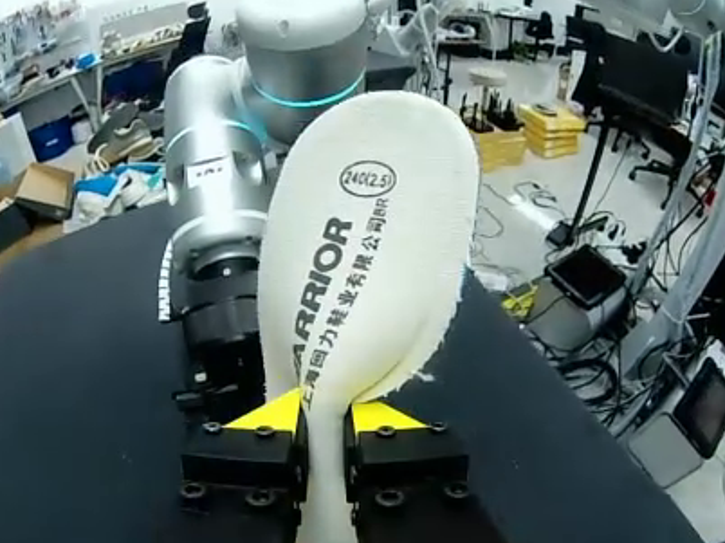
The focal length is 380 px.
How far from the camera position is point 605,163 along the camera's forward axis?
8.011 feet

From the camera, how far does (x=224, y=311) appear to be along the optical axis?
0.779 feet

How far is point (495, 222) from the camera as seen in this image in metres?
1.861

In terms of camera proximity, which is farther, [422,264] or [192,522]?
[422,264]

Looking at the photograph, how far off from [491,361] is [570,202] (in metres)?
2.061

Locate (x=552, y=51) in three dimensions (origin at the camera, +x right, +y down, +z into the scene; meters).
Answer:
(3.353, -3.672, 5.142)

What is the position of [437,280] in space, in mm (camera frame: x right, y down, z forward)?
(22, 3, 113)

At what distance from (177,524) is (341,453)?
58 millimetres

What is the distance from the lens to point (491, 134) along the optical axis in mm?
2098

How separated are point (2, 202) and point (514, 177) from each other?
260.5cm

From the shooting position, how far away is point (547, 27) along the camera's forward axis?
16.071 ft

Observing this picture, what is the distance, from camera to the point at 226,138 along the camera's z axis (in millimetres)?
307

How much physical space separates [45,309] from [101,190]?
0.759m

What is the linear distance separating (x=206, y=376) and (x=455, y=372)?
22.5 centimetres

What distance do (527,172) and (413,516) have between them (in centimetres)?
253.9

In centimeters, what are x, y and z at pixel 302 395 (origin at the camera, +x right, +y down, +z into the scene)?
(-1.8, 3.9, 11.4)

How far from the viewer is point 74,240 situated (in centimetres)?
51.7

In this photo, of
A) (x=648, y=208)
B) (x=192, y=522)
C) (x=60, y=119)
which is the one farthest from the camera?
(x=60, y=119)

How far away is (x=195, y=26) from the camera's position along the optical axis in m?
2.688

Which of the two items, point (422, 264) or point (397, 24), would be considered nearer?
point (422, 264)

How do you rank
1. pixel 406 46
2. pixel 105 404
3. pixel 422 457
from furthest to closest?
pixel 406 46 > pixel 105 404 > pixel 422 457

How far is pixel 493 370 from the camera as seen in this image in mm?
352

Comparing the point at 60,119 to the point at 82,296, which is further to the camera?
the point at 60,119
